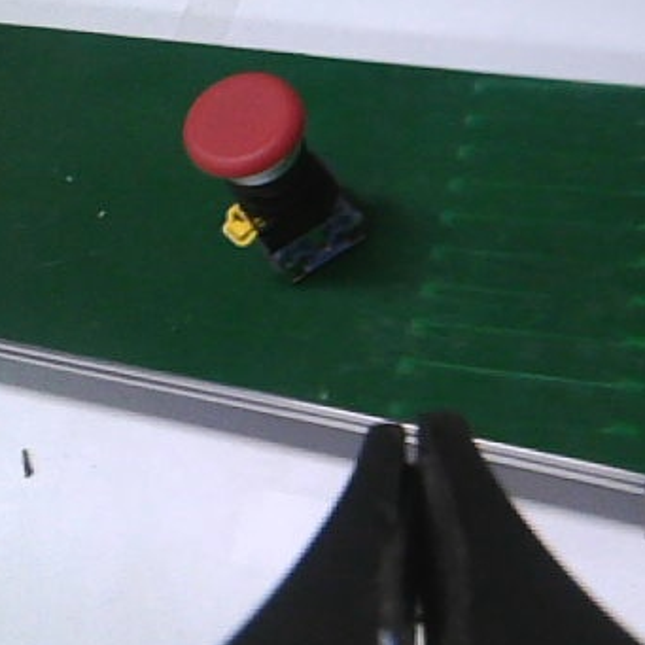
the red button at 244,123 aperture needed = 1.5in
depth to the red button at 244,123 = 11.1in
